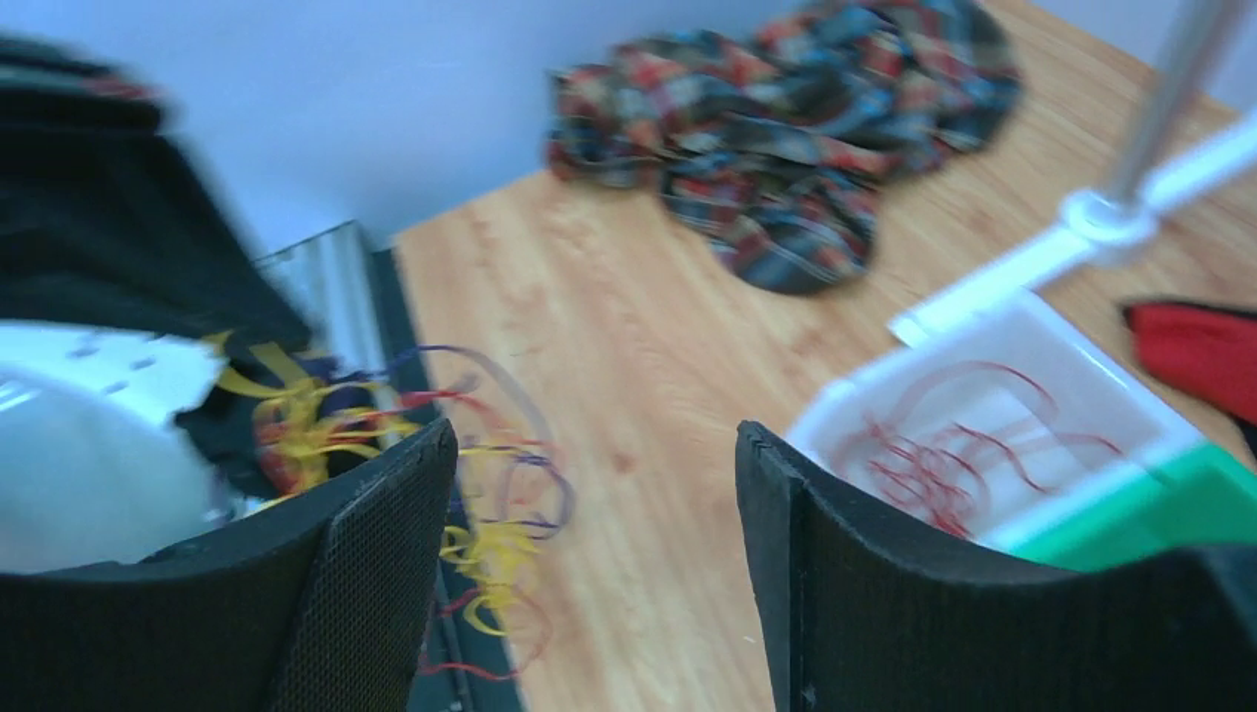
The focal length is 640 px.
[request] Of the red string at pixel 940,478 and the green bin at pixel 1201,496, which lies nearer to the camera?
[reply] The green bin
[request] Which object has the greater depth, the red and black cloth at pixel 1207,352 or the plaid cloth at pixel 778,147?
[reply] The plaid cloth
